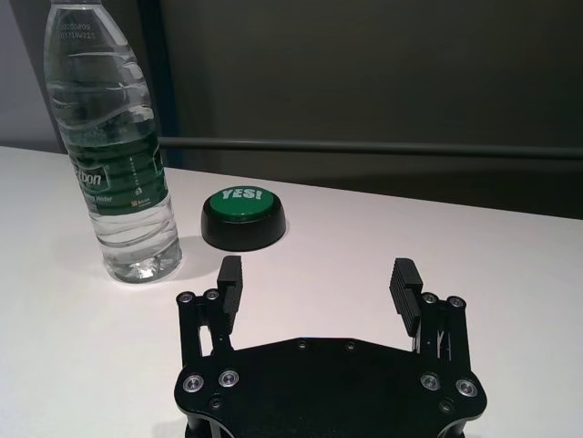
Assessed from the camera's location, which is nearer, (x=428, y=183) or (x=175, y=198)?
(x=175, y=198)

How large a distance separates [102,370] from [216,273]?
0.371ft

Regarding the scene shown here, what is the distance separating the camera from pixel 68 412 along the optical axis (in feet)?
0.67

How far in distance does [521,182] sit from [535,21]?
348 mm

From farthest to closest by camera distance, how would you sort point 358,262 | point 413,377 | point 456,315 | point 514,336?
point 358,262, point 514,336, point 456,315, point 413,377

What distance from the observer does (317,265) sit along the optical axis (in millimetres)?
321

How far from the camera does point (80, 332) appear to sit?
10.02 inches

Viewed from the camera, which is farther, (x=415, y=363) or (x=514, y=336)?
(x=514, y=336)

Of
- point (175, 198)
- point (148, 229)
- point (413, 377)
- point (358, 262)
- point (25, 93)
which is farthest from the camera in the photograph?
point (25, 93)

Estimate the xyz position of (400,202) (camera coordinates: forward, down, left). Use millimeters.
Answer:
(425, -25, -126)

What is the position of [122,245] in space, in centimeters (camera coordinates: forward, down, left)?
(28.7, 1.8, 13.8)

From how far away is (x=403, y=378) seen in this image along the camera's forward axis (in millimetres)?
101

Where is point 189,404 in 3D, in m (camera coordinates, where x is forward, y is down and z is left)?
(0.096, 0.049, 0.028)

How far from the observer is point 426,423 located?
9.0 cm

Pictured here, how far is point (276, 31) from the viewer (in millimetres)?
788

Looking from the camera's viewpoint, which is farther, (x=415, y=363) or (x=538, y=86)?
(x=538, y=86)

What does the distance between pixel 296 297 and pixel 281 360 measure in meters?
0.18

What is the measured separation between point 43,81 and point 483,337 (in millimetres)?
669

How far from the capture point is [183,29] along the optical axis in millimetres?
822

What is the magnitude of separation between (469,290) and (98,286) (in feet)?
1.00

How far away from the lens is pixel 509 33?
2.356 ft

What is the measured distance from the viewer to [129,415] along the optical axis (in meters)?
0.20

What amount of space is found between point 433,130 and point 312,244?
25.00 inches
